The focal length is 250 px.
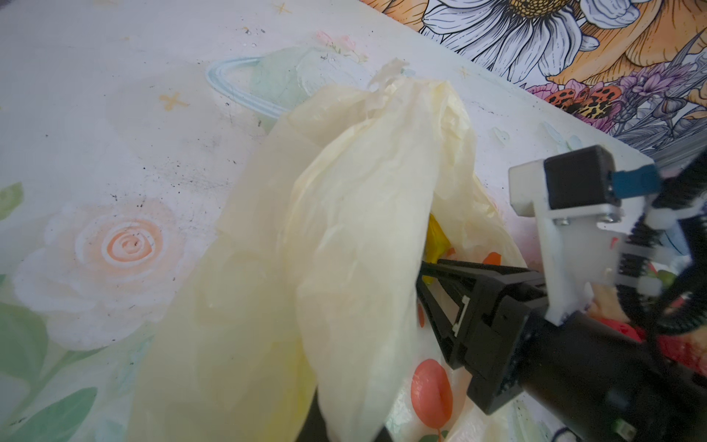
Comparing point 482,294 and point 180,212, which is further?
point 180,212

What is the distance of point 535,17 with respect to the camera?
1.404 ft

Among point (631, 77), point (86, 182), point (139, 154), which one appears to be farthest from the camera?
point (631, 77)

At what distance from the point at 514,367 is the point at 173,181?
26.9cm

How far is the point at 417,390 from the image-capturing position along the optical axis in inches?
8.14

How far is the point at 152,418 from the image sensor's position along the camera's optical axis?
145 millimetres

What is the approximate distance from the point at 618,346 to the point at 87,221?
32.9cm

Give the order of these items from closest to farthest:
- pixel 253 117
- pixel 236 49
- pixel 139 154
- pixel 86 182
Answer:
pixel 86 182 → pixel 139 154 → pixel 253 117 → pixel 236 49

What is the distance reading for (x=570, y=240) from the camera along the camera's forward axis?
0.143m

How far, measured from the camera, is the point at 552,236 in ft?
0.478

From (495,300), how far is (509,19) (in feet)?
1.661

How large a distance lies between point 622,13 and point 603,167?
0.513m

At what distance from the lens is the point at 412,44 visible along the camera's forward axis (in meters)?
0.437

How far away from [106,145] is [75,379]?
158 millimetres

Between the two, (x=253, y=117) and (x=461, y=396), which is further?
(x=253, y=117)

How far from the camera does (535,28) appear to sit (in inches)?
17.38

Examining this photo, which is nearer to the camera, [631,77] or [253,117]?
[253,117]

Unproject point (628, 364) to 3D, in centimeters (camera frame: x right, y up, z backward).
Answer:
(13.4, -6.7, -11.7)

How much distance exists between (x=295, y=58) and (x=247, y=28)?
0.221 ft

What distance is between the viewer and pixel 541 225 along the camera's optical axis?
0.487 feet

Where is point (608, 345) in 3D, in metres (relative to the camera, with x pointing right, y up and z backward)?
(0.132, -0.062, -0.124)

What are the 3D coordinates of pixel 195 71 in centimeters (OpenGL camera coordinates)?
(-15.6, 13.8, -26.0)

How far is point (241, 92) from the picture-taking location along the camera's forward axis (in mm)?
269
